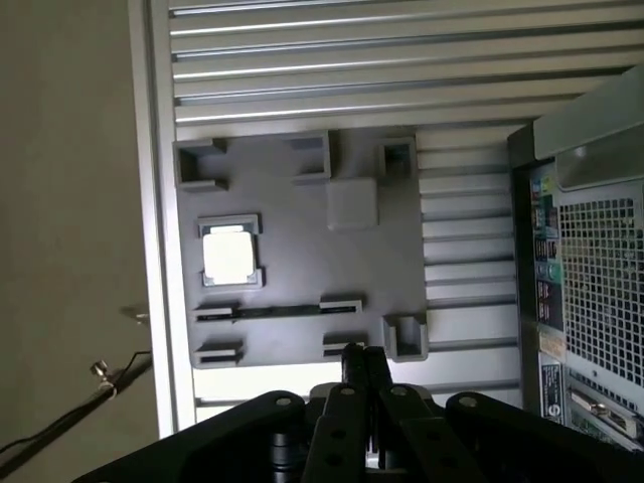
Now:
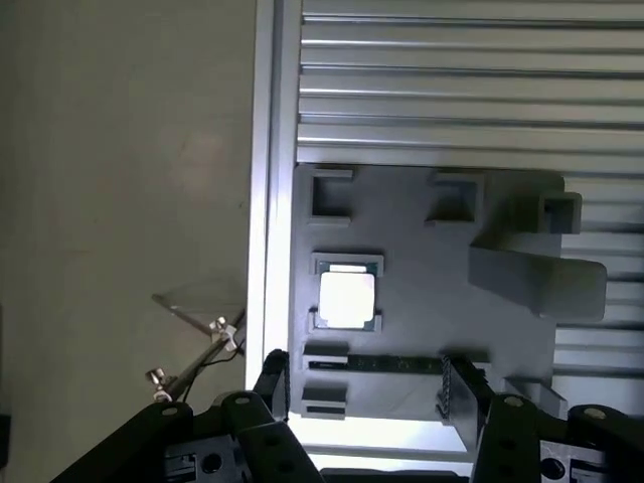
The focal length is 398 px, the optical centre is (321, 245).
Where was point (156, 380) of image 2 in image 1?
[100, 372]
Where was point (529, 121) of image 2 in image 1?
[378, 83]
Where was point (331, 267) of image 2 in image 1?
[212, 229]
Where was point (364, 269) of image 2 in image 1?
[241, 228]
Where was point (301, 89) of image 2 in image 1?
[174, 75]
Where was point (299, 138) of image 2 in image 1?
[177, 120]
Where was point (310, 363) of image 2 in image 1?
[199, 317]
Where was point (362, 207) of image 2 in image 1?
[237, 176]
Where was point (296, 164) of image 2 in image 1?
[174, 142]
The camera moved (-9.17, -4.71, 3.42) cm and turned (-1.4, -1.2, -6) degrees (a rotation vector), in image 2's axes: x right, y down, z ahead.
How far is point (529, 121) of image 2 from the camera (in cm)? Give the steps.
Match in image 1: (378, 83)
Lens distortion: small
With the camera's turn undone = (378, 83) rotated by (1.4, 1.2, 6) degrees = (405, 78)
Disparity in x = 405 - 529 = -124 px
Pixels from centre = 405 - 321 = 84 px
Depth = (focal length * move right - pixels from centre * move ahead) / disparity = (398 * (-9.17) - 84 * 3.42) / (-124) = (-3649.66 - 287.28) / (-124) = -3936.94 / (-124) = 31.7 cm
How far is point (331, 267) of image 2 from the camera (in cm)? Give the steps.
Match in image 1: (212, 229)
Lens distortion: small
With the camera's turn undone = (212, 229) rotated by (1.4, 1.2, 6) degrees = (223, 209)
Disparity in x = 223 - 331 = -108 px
Pixels from centre = 223 - 321 = -98 px
Depth = (focal length * move right - pixels from centre * move ahead) / disparity = (398 * (-9.17) - (-98) * 3.42) / (-108) = (-3649.66 - (-335.16)) / (-108) = -3314.5 / (-108) = 30.7 cm
